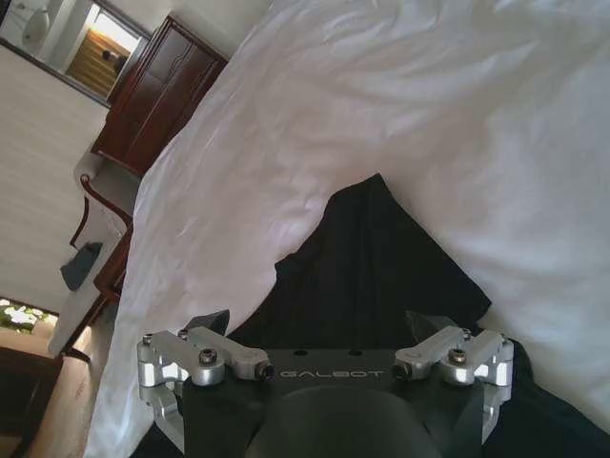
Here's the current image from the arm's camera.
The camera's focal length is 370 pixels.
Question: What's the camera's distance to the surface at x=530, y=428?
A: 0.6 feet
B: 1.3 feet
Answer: A

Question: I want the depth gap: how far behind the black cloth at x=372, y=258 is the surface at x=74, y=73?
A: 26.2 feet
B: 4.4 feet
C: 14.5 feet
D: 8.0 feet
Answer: D

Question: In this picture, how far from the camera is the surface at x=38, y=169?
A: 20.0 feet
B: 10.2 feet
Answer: B

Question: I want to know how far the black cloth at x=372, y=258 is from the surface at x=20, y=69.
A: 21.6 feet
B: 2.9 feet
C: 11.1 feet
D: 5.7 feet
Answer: C

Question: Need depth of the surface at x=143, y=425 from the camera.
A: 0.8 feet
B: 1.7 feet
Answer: B

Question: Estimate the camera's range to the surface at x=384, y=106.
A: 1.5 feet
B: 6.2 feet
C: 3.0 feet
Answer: A

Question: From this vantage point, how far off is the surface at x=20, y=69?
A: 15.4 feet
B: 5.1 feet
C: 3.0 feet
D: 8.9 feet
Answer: D

